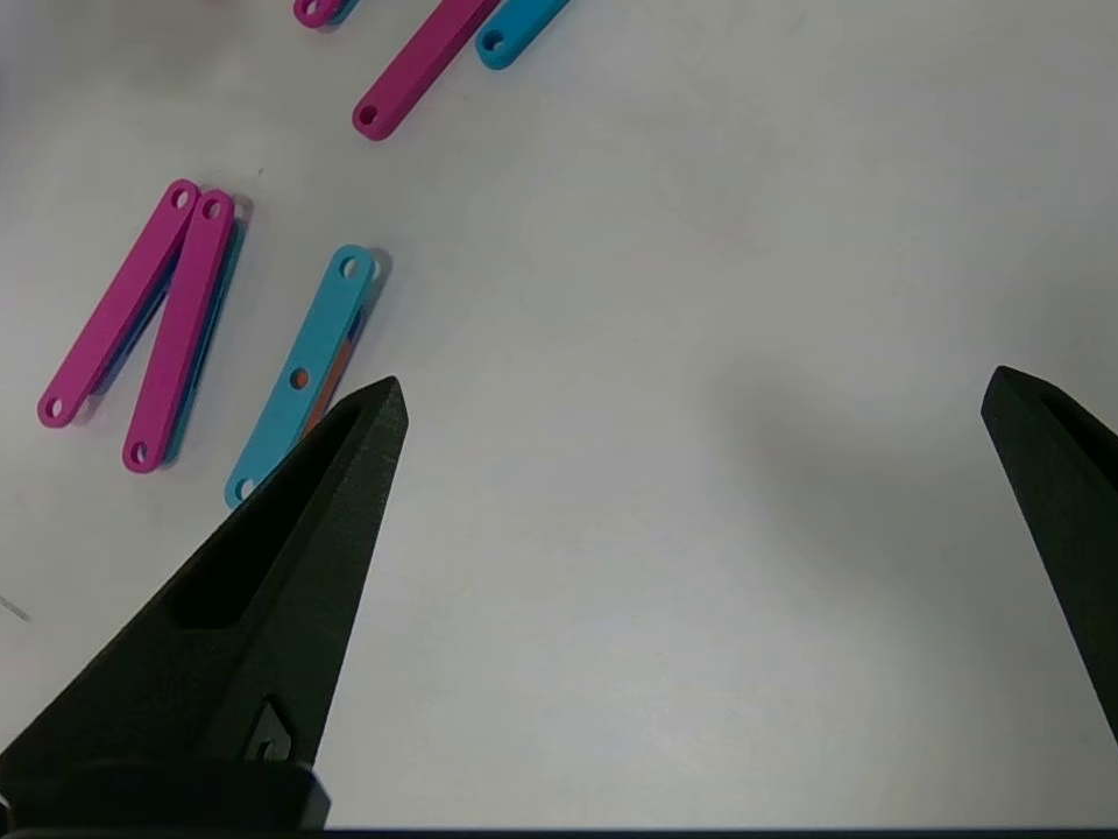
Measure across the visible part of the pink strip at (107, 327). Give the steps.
True size: about 12.9 cm
Edges: (47, 427), (194, 184)
Size in the image = sqrt((194 - 47)^2 + (427 - 184)^2) = 284 px
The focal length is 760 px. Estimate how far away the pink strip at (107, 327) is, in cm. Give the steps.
Depth = focal length * true size / size in the image = 760 * 12.9 / 284 = 34.5 cm
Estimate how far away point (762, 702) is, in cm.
25.0
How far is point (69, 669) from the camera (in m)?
0.331
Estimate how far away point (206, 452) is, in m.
0.329
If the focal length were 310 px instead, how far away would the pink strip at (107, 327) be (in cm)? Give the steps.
Depth = focal length * true size / size in the image = 310 * 12.9 / 284 = 14.1 cm
